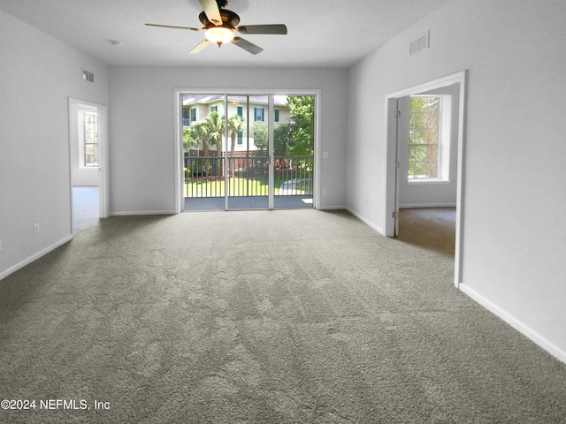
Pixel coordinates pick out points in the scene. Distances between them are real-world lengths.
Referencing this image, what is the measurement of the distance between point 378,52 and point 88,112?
9584 mm

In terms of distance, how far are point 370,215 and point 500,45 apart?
3539 millimetres

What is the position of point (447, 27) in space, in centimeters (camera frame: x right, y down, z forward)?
(151, -169, 381)

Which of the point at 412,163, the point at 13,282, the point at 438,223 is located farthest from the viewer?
the point at 412,163

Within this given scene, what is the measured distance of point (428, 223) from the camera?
21.6ft

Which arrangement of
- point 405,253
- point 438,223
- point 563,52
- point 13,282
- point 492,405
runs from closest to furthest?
point 492,405, point 563,52, point 13,282, point 405,253, point 438,223

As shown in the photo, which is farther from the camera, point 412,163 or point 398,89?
point 412,163

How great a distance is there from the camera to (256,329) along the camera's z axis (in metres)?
2.87

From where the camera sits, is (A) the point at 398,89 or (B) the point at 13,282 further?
(A) the point at 398,89

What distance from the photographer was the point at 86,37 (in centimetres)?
512

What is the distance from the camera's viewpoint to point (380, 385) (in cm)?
220

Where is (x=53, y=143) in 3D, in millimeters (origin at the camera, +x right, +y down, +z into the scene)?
(-2768, -827, 5012)

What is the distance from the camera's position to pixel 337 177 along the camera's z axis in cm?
768

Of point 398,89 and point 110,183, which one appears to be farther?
point 110,183

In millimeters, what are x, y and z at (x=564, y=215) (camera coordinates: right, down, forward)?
(1666, 18, 2457)

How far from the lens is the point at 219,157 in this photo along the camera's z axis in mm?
7684

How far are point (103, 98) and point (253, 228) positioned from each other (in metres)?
3.27

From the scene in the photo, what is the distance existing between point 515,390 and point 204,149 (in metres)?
6.49

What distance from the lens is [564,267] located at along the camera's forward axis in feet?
8.10

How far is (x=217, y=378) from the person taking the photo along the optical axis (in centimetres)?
227

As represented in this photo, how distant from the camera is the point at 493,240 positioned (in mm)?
3186

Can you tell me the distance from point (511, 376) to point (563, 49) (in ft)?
6.27

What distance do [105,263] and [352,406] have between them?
3.29 meters
